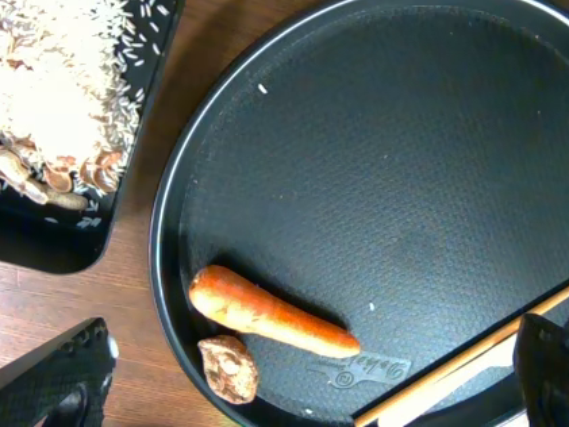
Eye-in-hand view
lateral correction for the tapered orange carrot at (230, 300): Left.
Euclidean distance to the chopstick at (411, 392) from fingertips: 30.3 cm.
fingertip distance (the shallow black tray at (429, 176)): 22.7 cm.
